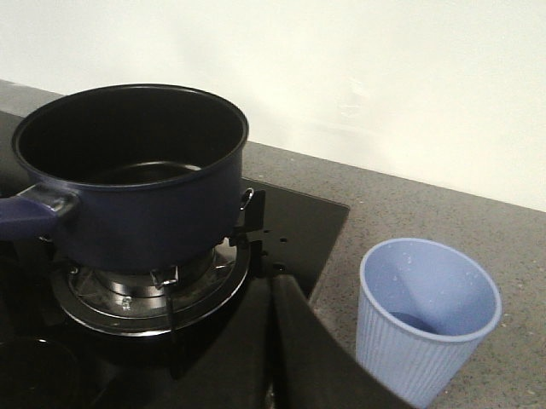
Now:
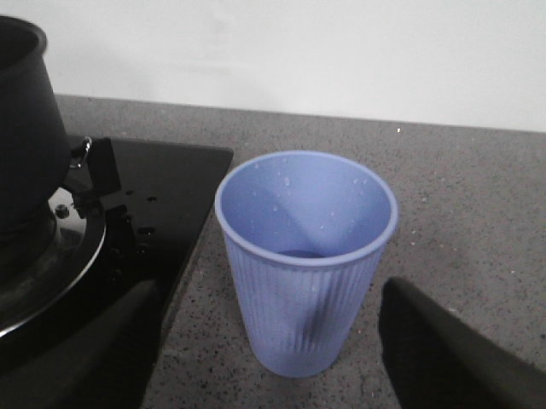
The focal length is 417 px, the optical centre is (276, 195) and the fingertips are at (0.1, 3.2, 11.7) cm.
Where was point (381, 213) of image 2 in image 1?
[487, 305]
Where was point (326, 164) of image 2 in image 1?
[444, 254]
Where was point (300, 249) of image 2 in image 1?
[409, 313]
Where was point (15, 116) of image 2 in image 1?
[227, 182]
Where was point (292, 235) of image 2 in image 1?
[403, 301]
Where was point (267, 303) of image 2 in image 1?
[386, 356]
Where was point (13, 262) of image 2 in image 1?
[190, 275]
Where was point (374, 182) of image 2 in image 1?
[483, 278]
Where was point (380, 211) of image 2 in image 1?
[485, 303]
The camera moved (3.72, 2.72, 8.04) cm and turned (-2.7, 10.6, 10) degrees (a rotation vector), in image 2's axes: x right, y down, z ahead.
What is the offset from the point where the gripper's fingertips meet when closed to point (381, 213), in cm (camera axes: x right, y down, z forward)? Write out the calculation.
In image 1: (487, 305)
Lens distortion: small
Without the rotation = (487, 305) rotated by (2.7, -10.6, -10) degrees = (409, 248)
Parallax in y = 248 − 213 = 35 px
Pixels from centre = 248 − 195 = 53 px
Depth = (focal length × move down − pixels from centre × move ahead) ÷ parallax = (417 × 2.72 − 53 × 8.04) ÷ 35 = (1134.24 − 426.12) ÷ 35 = 708.12 ÷ 35 = 20.2 cm
Right of the camera = (x − centre x) × depth ÷ focal length = (381 − 276) × 20.2 ÷ 417 = 5.1 cm
Down from the camera = (y − centre y) × depth ÷ focal length = (213 − 195) × 20.2 ÷ 417 = 0.9 cm
From the fingertips = (right, down, depth) − fingertips = (5.1, 0.9, 20.2) − (0.1, 3.2, 11.7) = (5.0, -2.3, 8.5) cm
Between the fingers? no
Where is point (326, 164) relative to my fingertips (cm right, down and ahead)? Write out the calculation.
In image 1: (444, 254)
Lens distortion: small
Without the rotation = (444, 254) rotated by (2.7, -10.6, -10) degrees = (365, 210)
Parallax in y = 210 − 164 = 46 px
Pixels from centre = 210 − 195 = 15 px
Depth = (focal length × move down − pixels from centre × move ahead) ÷ parallax = (417 × 2.72 − 15 × 8.04) ÷ 46 = (1134.24 − 120.6) ÷ 46 = 1013.64 ÷ 46 = 22.0 cm
Right of the camera = (x − centre x) × depth ÷ focal length = (326 − 276) × 22.0 ÷ 417 = 2.6 cm
Down from the camera = (y − centre y) × depth ÷ focal length = (164 − 195) × 22.0 ÷ 417 = -1.6 cm
From the fingertips = (right, down, depth) − fingertips = (2.6, -1.6, 22.0) − (0.1, 3.2, 11.7) = (2.5, -4.8, 10.3) cm
Between the fingers? no
